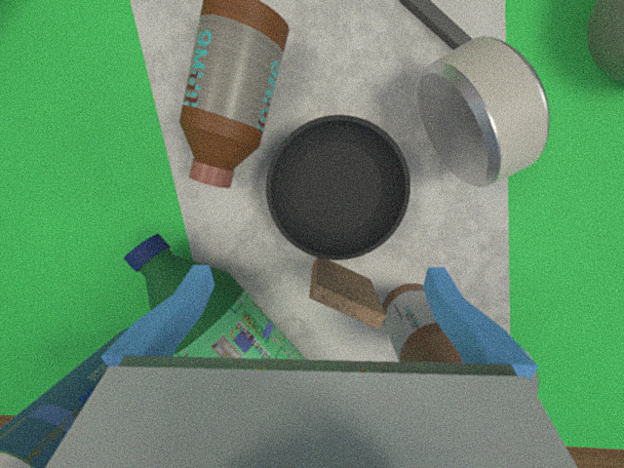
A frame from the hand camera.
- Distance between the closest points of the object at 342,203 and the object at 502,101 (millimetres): 28
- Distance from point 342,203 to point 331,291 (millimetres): 79
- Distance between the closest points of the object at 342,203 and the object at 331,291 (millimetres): 6
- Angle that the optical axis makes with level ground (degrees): 77
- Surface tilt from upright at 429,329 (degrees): 1
